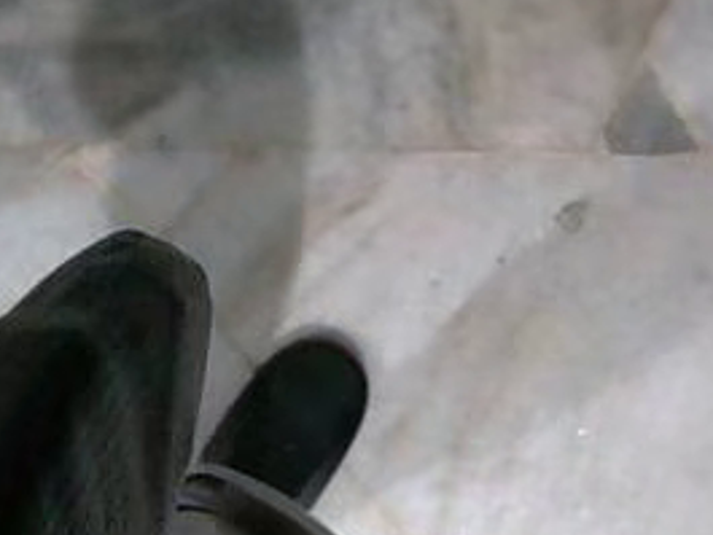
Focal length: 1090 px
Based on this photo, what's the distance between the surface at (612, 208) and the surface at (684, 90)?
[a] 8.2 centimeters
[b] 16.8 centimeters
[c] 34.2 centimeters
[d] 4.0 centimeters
a
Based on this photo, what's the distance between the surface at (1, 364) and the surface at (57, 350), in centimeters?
0.4 centimeters
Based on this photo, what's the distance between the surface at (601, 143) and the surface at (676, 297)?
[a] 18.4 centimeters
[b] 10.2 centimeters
b
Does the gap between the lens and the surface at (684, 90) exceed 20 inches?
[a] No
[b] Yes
b
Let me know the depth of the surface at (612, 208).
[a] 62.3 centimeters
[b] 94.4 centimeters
a
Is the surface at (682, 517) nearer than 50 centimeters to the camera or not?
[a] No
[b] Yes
a
